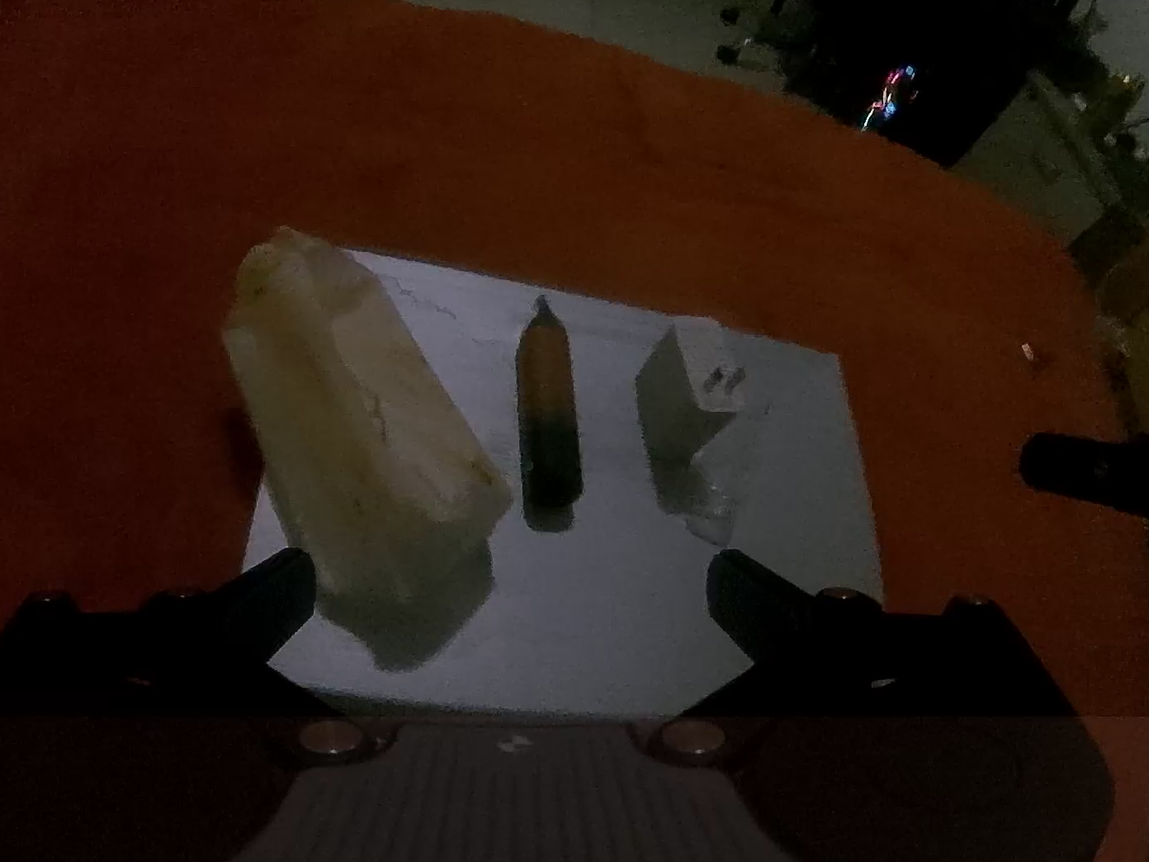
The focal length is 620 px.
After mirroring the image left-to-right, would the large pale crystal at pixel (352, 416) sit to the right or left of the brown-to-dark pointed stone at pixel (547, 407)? right
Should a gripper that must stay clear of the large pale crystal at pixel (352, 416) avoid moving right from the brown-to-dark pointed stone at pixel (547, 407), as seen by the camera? no
